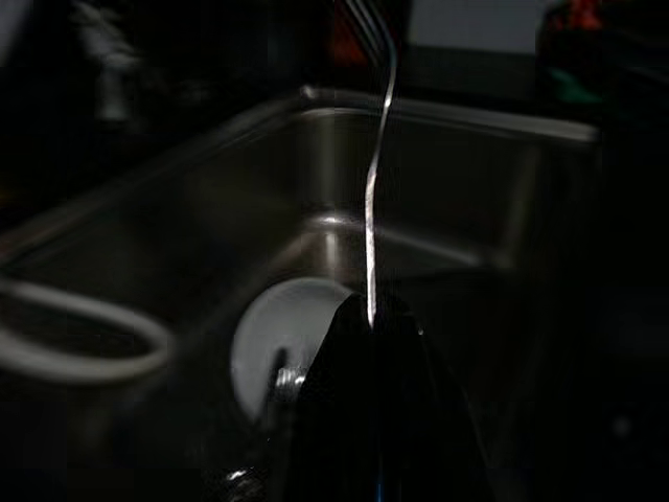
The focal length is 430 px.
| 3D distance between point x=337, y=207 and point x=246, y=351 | 27.1 centimeters |
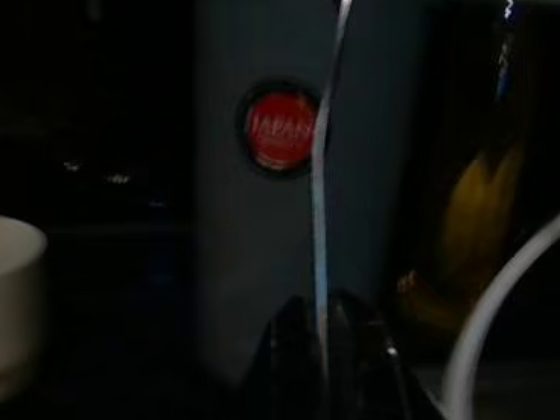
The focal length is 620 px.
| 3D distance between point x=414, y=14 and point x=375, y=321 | 21.8 centimeters |
